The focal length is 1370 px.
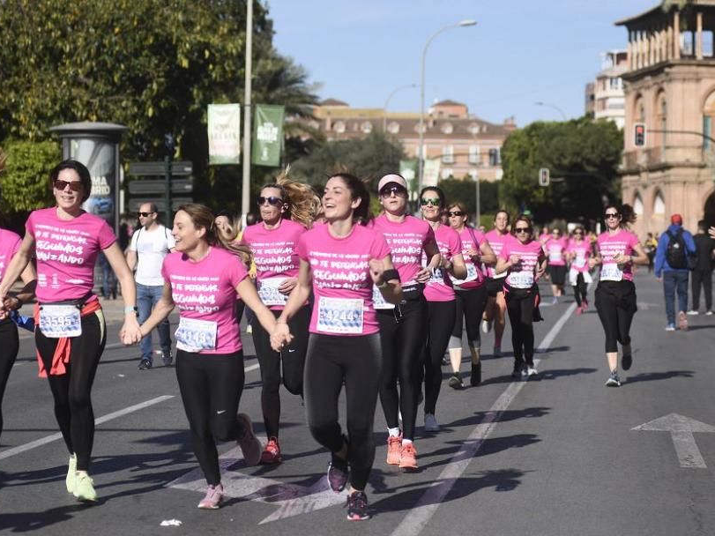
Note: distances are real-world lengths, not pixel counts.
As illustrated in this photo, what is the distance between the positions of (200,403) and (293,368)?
1897 mm

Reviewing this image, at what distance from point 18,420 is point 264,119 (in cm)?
2168

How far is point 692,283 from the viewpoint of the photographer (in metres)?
28.6

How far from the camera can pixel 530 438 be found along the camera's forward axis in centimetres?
1050

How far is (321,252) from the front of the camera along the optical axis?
24.0 ft

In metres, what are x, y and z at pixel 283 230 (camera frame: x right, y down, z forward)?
(-0.51, -0.26, 9.38)

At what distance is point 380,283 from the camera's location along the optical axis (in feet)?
23.4

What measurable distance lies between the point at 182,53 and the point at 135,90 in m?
1.85

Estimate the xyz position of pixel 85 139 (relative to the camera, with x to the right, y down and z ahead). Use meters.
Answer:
(-5.72, -2.70, 28.82)

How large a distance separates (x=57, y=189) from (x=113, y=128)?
70.8ft

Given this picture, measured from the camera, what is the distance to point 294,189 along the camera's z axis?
975cm

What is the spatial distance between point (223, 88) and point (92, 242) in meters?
36.6

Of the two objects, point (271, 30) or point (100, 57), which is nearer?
point (100, 57)

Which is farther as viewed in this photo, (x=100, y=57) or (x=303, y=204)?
(x=100, y=57)

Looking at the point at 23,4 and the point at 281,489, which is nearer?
the point at 281,489

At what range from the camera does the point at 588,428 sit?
11131 mm

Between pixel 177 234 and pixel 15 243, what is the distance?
1170 mm

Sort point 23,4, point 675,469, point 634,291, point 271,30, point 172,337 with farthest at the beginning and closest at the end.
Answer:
1. point 271,30
2. point 23,4
3. point 172,337
4. point 634,291
5. point 675,469

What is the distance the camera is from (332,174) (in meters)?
7.66

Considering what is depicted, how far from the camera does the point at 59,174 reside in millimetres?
7677

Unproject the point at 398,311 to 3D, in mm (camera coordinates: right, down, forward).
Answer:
(269, 290, 9070)

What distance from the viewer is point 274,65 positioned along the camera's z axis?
62.1 meters

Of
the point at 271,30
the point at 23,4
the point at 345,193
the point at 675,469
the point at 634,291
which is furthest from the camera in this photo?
the point at 271,30
